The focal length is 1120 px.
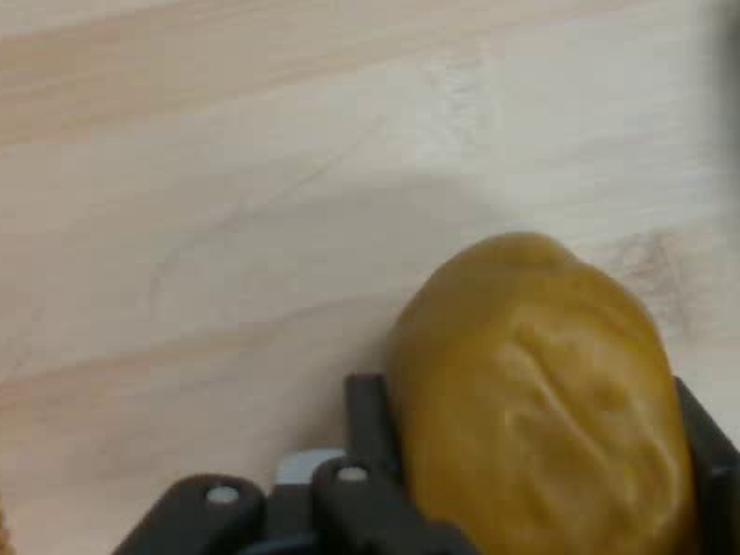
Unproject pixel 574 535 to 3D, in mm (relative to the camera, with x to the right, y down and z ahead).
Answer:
(26, 32, 144)

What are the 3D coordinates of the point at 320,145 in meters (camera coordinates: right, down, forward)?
(-0.010, -0.028, 0.232)

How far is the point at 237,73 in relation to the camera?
234mm

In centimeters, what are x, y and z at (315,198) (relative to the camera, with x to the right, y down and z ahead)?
(-1.1, -1.6, 23.0)

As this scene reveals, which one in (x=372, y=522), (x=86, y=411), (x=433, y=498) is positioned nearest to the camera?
(x=372, y=522)

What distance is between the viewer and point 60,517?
0.716 ft

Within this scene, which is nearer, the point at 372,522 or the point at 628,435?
the point at 372,522

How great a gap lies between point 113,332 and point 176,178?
0.112 ft

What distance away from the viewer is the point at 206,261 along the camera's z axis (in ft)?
0.745

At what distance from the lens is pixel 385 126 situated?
23.3 centimetres

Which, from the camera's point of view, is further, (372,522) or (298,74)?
(298,74)

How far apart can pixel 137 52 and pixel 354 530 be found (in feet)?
0.469

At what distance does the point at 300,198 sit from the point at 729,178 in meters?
0.088

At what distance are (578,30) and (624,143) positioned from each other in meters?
0.026

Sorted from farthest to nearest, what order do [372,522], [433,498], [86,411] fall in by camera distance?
[86,411], [433,498], [372,522]

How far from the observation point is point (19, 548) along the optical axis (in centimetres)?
21.7

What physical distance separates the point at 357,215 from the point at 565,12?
0.063m

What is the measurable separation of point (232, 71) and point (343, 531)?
0.436 ft

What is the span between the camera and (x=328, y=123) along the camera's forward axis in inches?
9.16

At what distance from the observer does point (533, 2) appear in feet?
0.782

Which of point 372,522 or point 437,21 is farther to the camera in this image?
point 437,21

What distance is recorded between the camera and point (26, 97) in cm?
23.2

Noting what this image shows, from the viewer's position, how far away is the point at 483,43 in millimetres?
236
